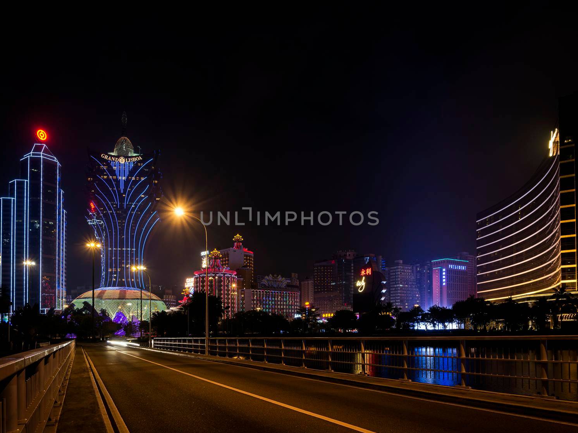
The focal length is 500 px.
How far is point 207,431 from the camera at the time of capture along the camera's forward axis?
8879 millimetres

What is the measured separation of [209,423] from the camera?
9.50m

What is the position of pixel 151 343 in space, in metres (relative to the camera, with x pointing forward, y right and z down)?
(53.07, -14.53, 13.42)

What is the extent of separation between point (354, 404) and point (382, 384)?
3254mm

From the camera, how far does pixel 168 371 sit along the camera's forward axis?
21130 millimetres

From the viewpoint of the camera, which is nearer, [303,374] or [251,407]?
[251,407]

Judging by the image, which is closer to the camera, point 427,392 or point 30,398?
point 30,398

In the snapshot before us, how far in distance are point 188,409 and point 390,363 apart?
5575 centimetres

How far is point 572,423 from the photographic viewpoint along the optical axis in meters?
9.07

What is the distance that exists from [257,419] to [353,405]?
105 inches

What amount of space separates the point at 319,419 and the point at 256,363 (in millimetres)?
14375

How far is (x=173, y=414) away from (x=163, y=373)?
32.1ft

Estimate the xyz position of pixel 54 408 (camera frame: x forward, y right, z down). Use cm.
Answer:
(1062, -496, 408)

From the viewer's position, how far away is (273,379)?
17.7 m

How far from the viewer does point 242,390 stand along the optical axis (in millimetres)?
14371

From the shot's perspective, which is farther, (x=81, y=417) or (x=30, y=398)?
(x=81, y=417)

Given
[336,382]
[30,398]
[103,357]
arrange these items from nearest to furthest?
[30,398], [336,382], [103,357]

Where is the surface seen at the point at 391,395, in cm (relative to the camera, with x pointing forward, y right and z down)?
(1332, 272, 475)

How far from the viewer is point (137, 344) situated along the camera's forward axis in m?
65.5

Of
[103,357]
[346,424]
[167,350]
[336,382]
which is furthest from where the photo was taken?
[167,350]

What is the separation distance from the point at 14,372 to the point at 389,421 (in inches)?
284

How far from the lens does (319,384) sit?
1606cm

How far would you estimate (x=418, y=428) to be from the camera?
29.2 ft
